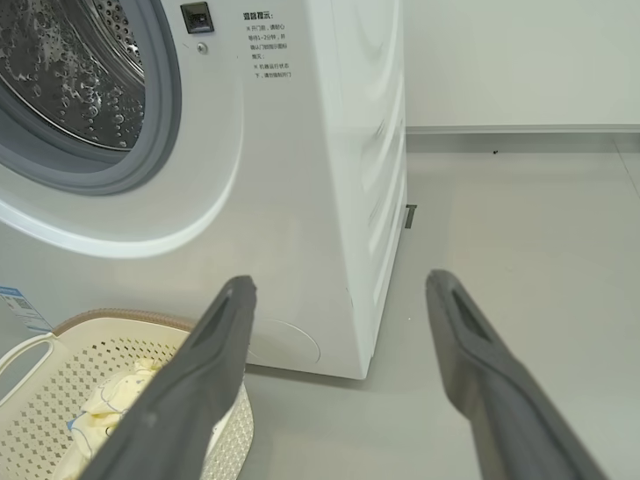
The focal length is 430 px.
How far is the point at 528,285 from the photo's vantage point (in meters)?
0.681

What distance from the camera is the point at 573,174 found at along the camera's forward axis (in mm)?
891

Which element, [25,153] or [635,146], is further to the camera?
[635,146]

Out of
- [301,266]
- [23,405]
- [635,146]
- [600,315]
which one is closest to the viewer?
[301,266]

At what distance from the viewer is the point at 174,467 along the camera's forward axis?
67 millimetres

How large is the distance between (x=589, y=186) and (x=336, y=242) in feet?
2.265

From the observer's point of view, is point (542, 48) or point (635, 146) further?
point (635, 146)

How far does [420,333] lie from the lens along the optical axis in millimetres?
642

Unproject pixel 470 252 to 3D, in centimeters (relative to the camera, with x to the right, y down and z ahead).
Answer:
(26.5, 2.3, 75.9)

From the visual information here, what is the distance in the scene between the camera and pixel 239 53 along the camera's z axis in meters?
0.318

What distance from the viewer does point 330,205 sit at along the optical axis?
0.389 meters

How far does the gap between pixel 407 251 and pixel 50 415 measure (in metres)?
0.580

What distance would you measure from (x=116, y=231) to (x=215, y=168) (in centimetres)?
19.0

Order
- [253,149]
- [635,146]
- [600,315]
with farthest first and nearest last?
[635,146] → [600,315] → [253,149]

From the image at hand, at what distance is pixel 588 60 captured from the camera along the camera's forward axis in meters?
0.817

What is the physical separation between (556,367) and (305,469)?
13.64 inches

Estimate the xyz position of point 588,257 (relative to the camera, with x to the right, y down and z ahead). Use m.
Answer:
(0.448, 0.030, 0.706)

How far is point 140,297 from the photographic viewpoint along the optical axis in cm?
57.7

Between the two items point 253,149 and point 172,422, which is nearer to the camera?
point 172,422

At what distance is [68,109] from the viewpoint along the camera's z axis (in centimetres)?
56.9

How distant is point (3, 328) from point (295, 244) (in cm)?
67.3

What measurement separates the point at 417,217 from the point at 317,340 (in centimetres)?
41.9

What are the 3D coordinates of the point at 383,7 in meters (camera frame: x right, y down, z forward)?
(0.073, -0.265, 0.490)
